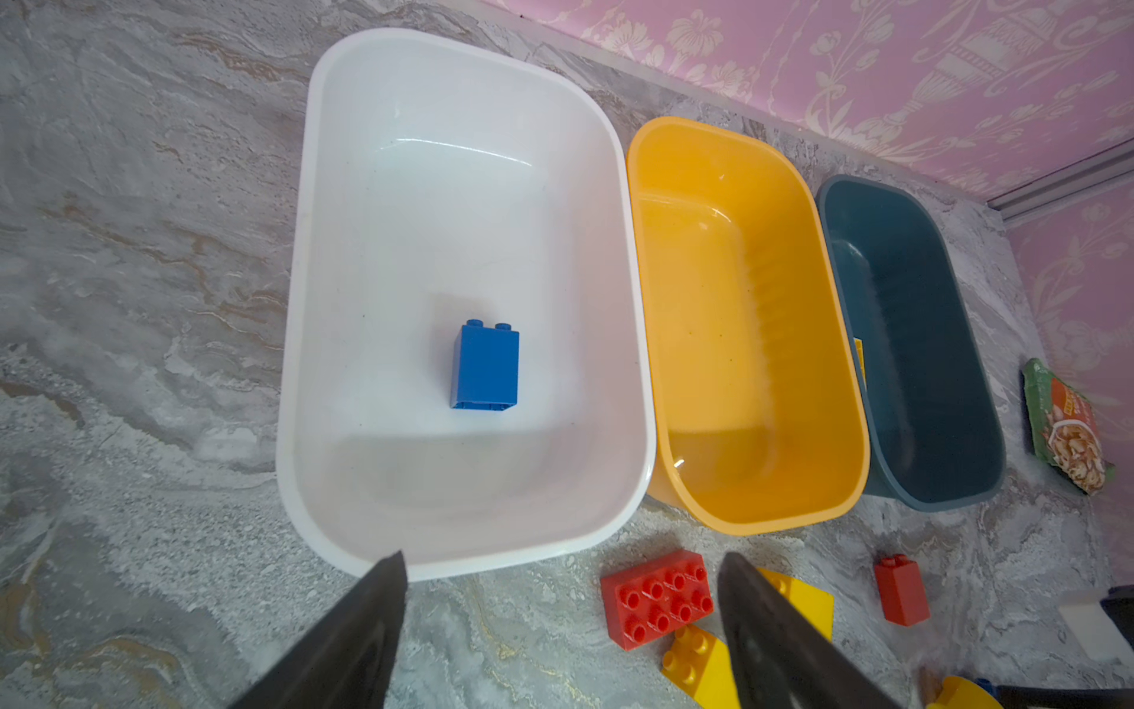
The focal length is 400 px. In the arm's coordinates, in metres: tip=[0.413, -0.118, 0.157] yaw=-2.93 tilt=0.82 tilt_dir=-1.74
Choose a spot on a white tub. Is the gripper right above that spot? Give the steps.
White tub: pixel (430, 184)
Spot straight below the gripper: (466, 520)
Error right in the picture ≈ -0.033 m
Error up in the picture ≈ 0.189 m
Picture right, in the arm's axes = (cos(yaw), sin(yaw)) = (cos(-2.93), sin(-2.93)) = (-0.978, -0.210)
Picture up, in the arm's axes = (-sin(yaw), cos(yaw)) = (0.210, -0.978)
Move = error right · picture right + error up · picture up = -0.033 · (-0.978, -0.210) + 0.189 · (0.210, -0.978) = (0.072, -0.178) m
New position = tip + move = (0.413, -0.118) + (0.072, -0.178) = (0.485, -0.296) m
Distance to move = √(0.072² + (-0.178)²) = 0.192 m
Lined up (within 0.02 m)? 0.192 ≥ 0.02, so no
